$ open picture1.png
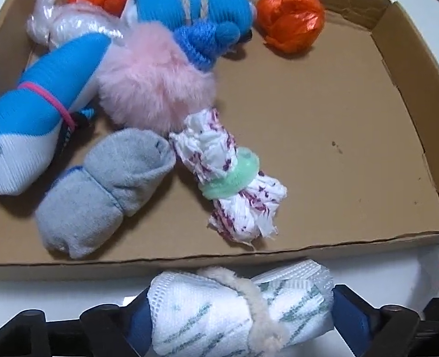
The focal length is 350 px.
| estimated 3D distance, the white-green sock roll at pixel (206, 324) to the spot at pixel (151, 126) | 4.0 in |
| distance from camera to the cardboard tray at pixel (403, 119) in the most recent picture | 9.7 in |
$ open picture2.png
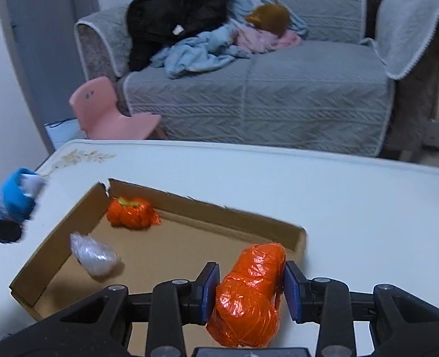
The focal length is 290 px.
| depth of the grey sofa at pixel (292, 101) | 41.8 in |
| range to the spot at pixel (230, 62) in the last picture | 46.1 in |
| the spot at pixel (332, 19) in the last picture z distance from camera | 47.7 in |
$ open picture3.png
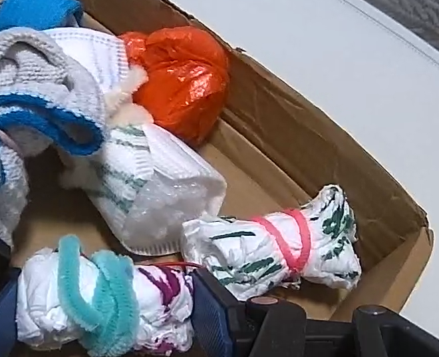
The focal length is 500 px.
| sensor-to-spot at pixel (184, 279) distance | 5.3 in |
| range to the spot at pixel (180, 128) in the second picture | 50.8 in |
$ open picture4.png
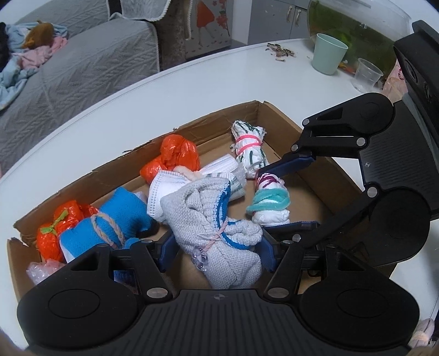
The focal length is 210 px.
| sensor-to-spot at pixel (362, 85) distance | 12.9 in |
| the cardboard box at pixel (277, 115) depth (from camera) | 7.8 in |
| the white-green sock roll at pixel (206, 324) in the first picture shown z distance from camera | 4.4 in |
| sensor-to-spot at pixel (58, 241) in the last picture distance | 5.2 in |
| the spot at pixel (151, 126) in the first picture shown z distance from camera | 6.8 in |
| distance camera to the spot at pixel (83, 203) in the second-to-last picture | 7.1 in |
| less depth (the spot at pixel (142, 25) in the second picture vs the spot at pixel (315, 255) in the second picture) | The spot at pixel (315, 255) in the second picture |
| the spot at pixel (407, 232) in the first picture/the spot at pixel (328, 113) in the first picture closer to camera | The spot at pixel (407, 232) in the first picture |
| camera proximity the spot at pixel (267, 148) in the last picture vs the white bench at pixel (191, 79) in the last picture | The spot at pixel (267, 148) in the last picture |
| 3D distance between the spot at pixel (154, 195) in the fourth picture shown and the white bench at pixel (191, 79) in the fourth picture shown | 9.7 in |
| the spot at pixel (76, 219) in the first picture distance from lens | 5.4 in |
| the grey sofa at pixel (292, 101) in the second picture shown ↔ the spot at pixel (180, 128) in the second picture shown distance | 20.1 in |
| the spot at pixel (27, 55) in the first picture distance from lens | 8.3 in |
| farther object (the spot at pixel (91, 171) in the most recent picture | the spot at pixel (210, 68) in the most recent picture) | The spot at pixel (210, 68) in the most recent picture |
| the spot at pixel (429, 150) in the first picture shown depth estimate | 9.1 in |
